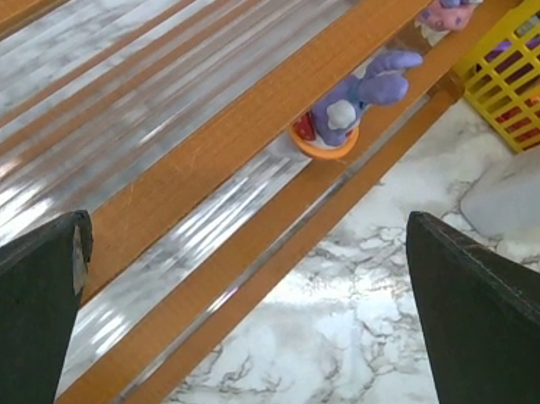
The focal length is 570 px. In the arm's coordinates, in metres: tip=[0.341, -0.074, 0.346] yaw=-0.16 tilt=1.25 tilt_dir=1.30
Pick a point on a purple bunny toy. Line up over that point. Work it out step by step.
Purple bunny toy: at (339, 111)
Where the gripper would land: (151, 301)
Error right in the picture ≈ 0.075 m
Error up in the picture ≈ 0.087 m
Picture right, in the arm's axes = (cos(yaw), sin(yaw)) = (cos(-0.16), sin(-0.16)) = (0.987, -0.159)
Picture up, in the arm's axes = (-sin(yaw), cos(yaw)) = (0.159, 0.987)
Move = error right * picture right + error up * picture up = 0.075 * (0.987, -0.159) + 0.087 * (0.159, 0.987) = (0.088, 0.074) m
Target = tip + move = (0.341, -0.074) + (0.088, 0.074) = (0.429, 0.000) m
Length of the move = sqrt(0.088^2 + 0.074^2) = 0.115 m
Lined up before moving (within 0.02 m)? 0.115 >= 0.02, so no
